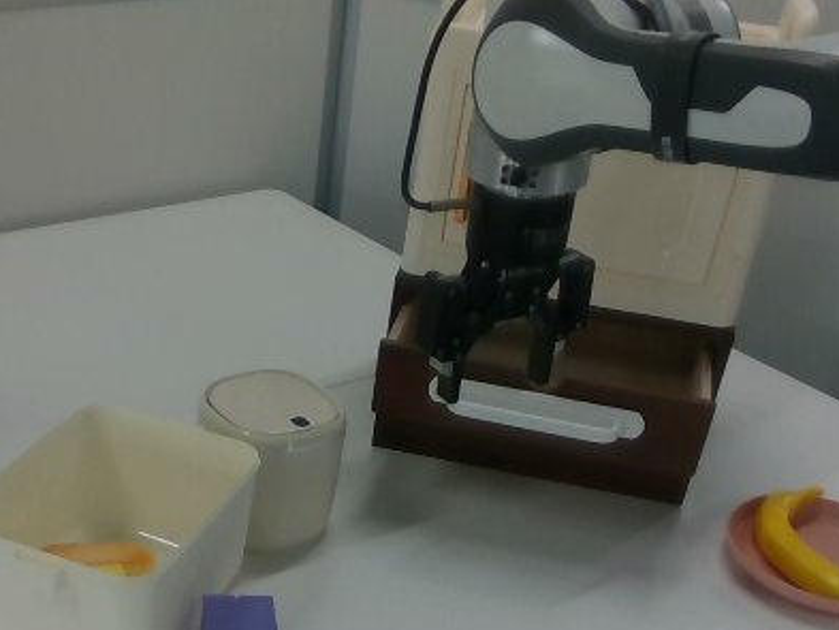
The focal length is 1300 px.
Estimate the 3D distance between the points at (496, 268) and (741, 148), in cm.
28.4
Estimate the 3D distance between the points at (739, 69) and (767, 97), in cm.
2.1
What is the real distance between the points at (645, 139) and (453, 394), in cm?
31.0
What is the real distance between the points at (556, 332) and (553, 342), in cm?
1.4
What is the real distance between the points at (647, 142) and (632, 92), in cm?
2.7
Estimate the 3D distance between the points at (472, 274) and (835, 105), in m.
0.344
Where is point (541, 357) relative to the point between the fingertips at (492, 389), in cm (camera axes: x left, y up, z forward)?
-3.9, 2.6, 0.5
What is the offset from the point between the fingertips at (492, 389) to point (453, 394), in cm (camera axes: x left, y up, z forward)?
3.4, -0.6, -3.2
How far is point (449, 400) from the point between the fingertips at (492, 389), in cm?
4.7
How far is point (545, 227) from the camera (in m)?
0.914
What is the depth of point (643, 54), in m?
0.693
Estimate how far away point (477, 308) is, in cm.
96.2
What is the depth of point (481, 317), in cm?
95.7
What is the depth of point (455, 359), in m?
0.970
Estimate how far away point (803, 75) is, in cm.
64.1
